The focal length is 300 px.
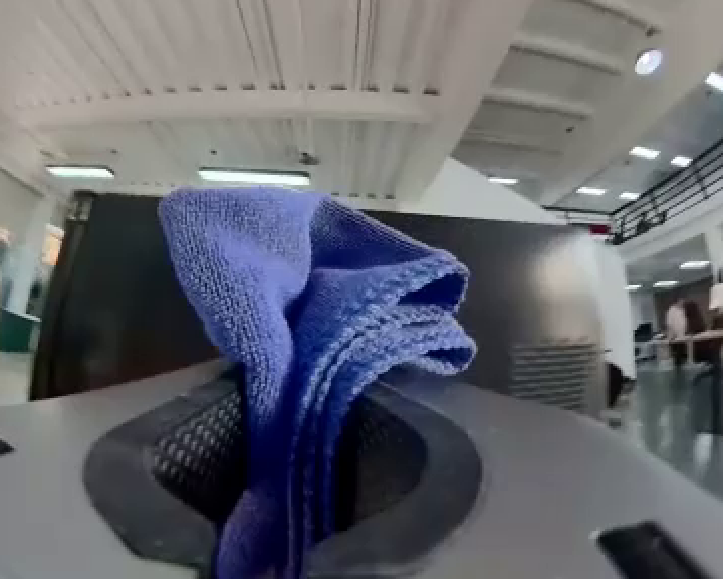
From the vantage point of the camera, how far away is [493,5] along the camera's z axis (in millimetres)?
1157

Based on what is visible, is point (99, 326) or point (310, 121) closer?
point (99, 326)

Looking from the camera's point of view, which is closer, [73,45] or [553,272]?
[553,272]

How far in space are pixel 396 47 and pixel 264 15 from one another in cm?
91.8

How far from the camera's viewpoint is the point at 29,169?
8.214ft

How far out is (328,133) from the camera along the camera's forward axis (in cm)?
262.3

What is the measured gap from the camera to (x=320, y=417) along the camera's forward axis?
93 millimetres

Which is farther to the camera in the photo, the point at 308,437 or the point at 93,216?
the point at 93,216

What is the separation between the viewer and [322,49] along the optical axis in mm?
1635

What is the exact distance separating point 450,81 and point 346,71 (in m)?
0.767

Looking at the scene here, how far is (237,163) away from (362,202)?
1741 millimetres

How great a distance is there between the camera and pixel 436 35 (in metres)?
1.546

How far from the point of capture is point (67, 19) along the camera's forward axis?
94.3 centimetres

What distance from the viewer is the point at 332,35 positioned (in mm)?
1522

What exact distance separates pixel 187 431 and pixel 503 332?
0.532 feet

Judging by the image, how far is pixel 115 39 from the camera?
124.8 centimetres

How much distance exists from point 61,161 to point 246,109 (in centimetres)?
311.3

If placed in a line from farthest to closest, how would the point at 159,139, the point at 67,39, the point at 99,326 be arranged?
the point at 159,139
the point at 67,39
the point at 99,326

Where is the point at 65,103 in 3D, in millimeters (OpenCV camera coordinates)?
(-3006, -1748, 1775)

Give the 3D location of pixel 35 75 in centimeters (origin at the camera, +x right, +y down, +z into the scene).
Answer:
(-301.3, -182.5, 132.3)

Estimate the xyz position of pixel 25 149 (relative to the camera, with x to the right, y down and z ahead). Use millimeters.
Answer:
(-4375, -1552, 2179)

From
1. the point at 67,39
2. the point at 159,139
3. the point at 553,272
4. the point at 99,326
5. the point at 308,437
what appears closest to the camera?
the point at 308,437

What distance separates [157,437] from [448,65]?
2397 millimetres
